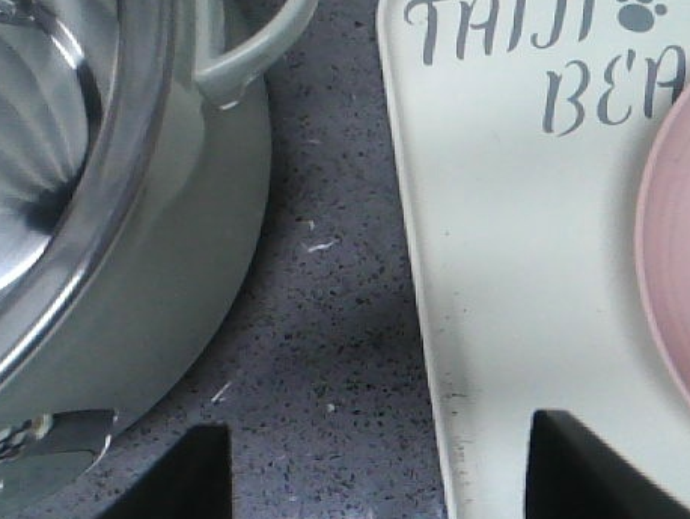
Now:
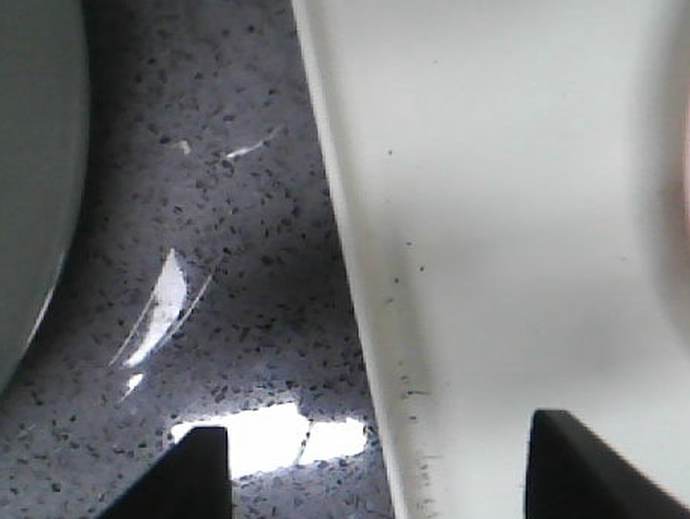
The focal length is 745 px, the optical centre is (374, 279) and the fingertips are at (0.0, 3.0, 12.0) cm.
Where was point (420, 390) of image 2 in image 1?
[461, 393]
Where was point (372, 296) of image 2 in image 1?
[432, 327]
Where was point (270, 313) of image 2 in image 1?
[359, 336]
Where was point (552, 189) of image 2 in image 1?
[552, 262]
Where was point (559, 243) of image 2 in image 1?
[556, 298]
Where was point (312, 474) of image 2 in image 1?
[380, 453]
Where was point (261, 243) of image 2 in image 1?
[356, 289]
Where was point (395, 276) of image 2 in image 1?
[446, 315]
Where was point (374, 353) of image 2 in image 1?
[432, 362]
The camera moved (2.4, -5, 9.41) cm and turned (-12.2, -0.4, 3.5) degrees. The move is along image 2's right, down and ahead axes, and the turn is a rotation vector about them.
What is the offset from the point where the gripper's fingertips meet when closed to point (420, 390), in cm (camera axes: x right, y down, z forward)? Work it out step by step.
In image 1: (461, 393)
Lens distortion: small
Without the rotation = (461, 393) rotated by (12.2, 0.4, -3.5) degrees = (467, 228)
Shift in y = 228 − 390 = -162 px
Pixels from centre = 228 − 279 = -51 px
Depth = (focal length × move down − pixels from centre × move ahead) / shift = (745 × (-5) − (-51) × 9.41) / (-162) = (-3725 − (-479.91)) / (-162) = -3245.09 / (-162) = 20.0 cm
Right of the camera = (x − centre x) × depth / focal length = (420 − 374) × 20.0 / 745 = 1.2 cm
Down from the camera = (y − centre y) × depth / focal length = (390 − 279) × 20.0 / 745 = 3.0 cm
Offset = (right, down, depth) − fingertips = (1.2, 3.0, 20.0) − (0.0, 3.0, 12.0) = (1.2, 0.0, 8.0) cm
If I closed now, would that point be between the fingertips? no
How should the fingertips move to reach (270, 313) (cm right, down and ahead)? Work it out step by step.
In image 1: (359, 336)
Lens distortion: small
Without the rotation = (359, 336) rotated by (12.2, 0.4, -3.5) degrees = (363, 177)
Shift in y = 177 − 313 = -136 px
Pixels from centre = 177 − 279 = -102 px
Depth = (focal length × move down − pixels from centre × move ahead) / shift = (745 × (-5) − (-102) × 9.41) / (-136) = (-3725 − (-959.82)) / (-136) = -2765.18 / (-136) = 20.3 cm
Right of the camera = (x − centre x) × depth / focal length = (270 − 374) × 20.3 / 745 = -2.8 cm
Down from the camera = (y − centre y) × depth / focal length = (313 − 279) × 20.3 / 745 = 0.9 cm
Offset = (right, down, depth) − fingertips = (-2.8, 0.9, 20.3) − (0.0, 3.0, 12.0) = (-2.8, -2.1, 8.3) cm
If I closed now, would that point be between the fingertips? no
